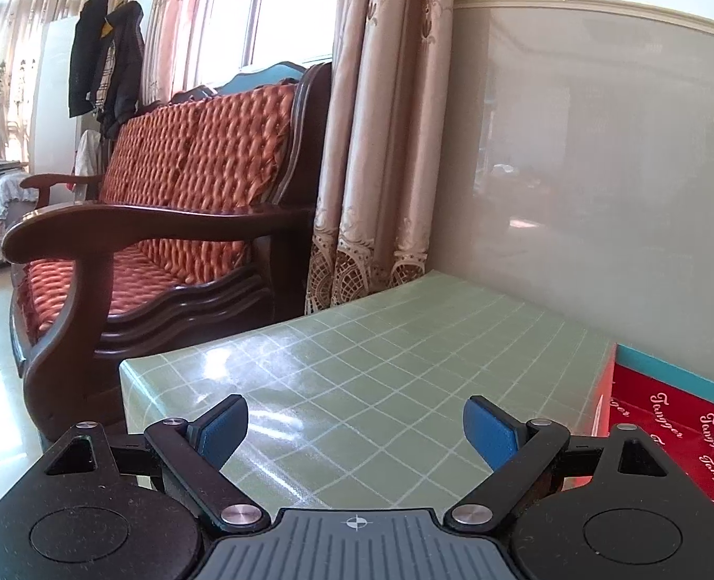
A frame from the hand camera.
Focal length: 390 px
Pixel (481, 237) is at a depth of 67.6cm.
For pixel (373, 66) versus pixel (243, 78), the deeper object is pixel (243, 78).
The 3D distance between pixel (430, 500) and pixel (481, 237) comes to 54.4cm.
